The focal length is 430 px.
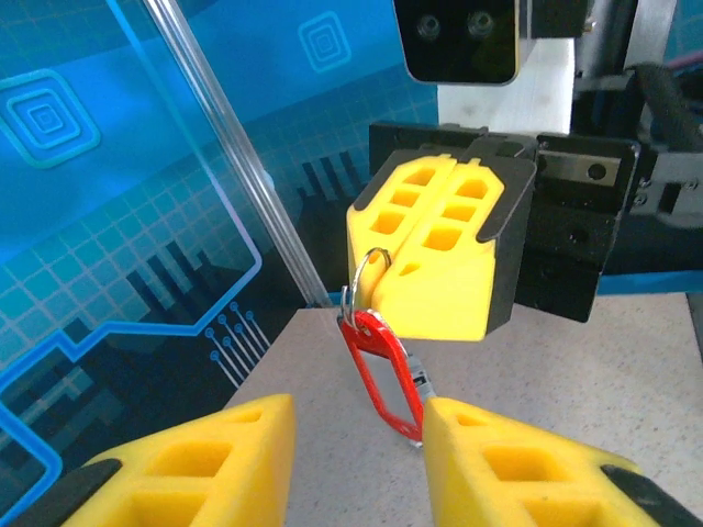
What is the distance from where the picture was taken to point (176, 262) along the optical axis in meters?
0.73

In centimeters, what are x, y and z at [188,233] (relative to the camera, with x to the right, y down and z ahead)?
(-28.7, -5.2, 75.2)

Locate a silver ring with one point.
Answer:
[354,280]

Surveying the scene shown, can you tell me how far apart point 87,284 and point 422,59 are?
24.44 inches

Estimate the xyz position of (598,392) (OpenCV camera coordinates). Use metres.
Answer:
(0.298, 0.157, 0.512)

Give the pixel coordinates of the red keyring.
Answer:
(363, 329)

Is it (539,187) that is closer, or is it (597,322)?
(539,187)

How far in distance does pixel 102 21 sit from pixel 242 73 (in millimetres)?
218

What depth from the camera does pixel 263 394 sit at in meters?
0.76

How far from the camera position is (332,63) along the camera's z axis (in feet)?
2.21

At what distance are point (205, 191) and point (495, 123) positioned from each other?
27.65 inches

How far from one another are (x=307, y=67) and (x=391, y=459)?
60.6 cm

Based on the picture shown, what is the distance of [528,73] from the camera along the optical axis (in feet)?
0.50

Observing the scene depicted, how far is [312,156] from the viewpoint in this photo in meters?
0.80

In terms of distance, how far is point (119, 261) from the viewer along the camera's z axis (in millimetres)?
648

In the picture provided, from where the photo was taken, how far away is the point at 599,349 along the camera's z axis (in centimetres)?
56.2

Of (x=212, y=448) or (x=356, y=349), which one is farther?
(x=356, y=349)

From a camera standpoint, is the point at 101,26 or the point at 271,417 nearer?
the point at 271,417

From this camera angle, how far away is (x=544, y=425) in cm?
50.4
